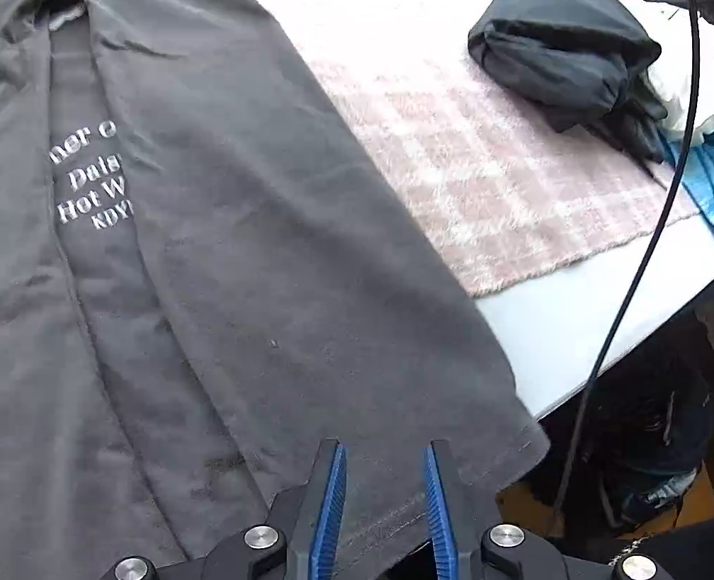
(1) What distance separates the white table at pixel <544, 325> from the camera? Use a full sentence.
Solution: The camera sees the white table at pixel <544, 325> at a depth of 24.6 cm.
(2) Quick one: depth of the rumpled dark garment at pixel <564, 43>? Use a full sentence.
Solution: From the lens, the rumpled dark garment at pixel <564, 43> is about 31.5 cm away.
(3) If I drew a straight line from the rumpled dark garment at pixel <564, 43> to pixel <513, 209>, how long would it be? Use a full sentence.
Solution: distance from the rumpled dark garment at pixel <564, 43> to pixel <513, 209> is roughly 18.9 cm
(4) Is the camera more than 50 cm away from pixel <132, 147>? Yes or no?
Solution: no
